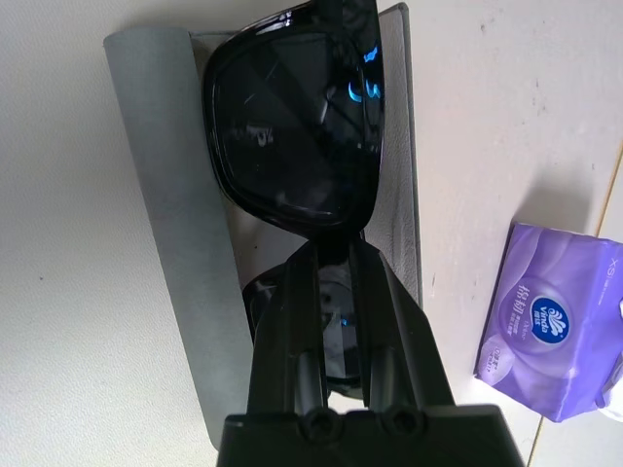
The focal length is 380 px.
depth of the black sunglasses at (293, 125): 11 cm
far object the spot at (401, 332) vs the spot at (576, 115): the spot at (576, 115)
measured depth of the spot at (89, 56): 13 cm
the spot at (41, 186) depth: 13 cm
